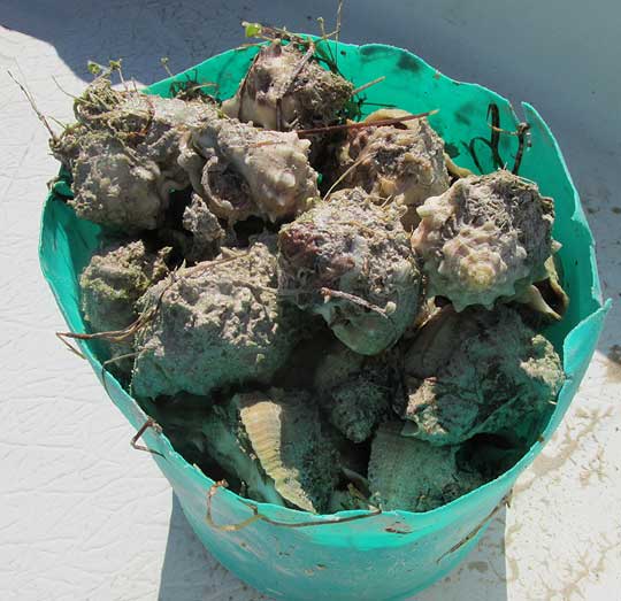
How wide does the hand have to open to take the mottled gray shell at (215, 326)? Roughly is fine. 6 cm
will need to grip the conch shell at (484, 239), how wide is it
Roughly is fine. 7 cm
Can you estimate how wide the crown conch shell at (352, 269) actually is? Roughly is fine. 8 cm
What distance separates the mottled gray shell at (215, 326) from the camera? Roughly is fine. 54 cm
